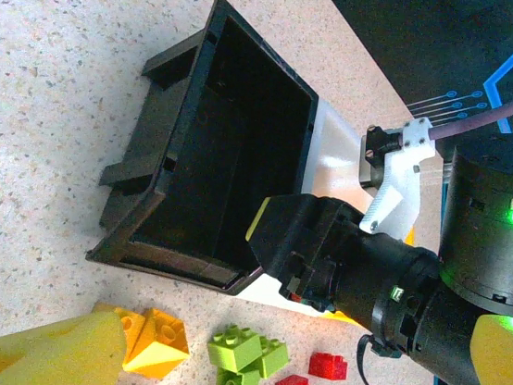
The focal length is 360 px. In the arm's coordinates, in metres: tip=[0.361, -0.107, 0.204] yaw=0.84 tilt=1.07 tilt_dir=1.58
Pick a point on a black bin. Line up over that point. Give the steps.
Black bin: pixel (227, 154)
Spot straight below the gripper: (33, 288)
Offset right in the image ≈ 0.136 m
Offset up in the image ≈ 0.112 m
Image right, in the arm's axes = (cos(yaw), sin(yaw)) = (cos(0.84), sin(0.84)) = (0.667, 0.745)
Image up, in the arm's axes = (-sin(yaw), cos(yaw)) = (-0.745, 0.667)
Move = offset right × image right + offset up × image up = 0.136 × (0.667, 0.745) + 0.112 × (-0.745, 0.667) = (0.007, 0.176) m
New position = tip + move = (0.361, -0.107) + (0.007, 0.176) = (0.368, 0.069) m
Distance to move = √(0.007² + 0.176²) = 0.176 m
Lined up to begin with (within 0.02 m)? 0.176 ≥ 0.02, so no
